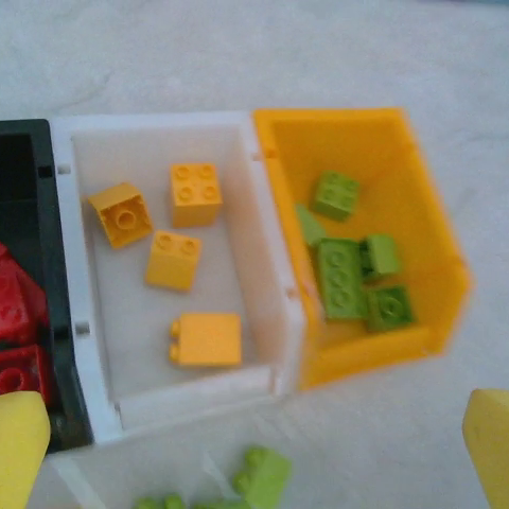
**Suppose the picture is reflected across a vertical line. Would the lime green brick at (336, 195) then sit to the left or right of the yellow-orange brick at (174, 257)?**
left

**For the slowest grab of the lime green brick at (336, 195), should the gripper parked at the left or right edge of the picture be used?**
left

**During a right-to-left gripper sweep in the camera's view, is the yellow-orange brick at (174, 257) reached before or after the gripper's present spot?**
after

